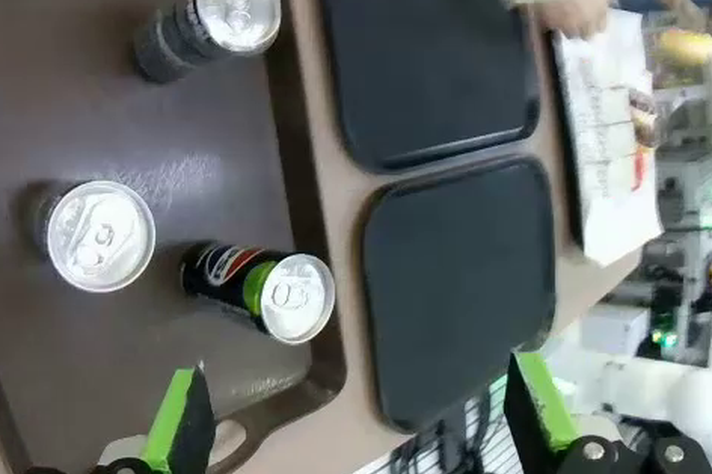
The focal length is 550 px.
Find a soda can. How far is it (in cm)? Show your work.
Position in the image: (94, 225)
Opposite edges: (95, 181), (95, 292)
Apparent span = 292 - 181 = 111 px
Real span: about 5.1 cm
Distance = focal length * real span / apparent span = 550 * 5.1 / 111 = 25.3 cm
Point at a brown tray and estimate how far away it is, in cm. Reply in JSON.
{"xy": [26, 86], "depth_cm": 31.7}
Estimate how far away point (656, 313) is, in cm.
229.6
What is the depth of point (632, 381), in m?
0.85
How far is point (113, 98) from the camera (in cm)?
35.3
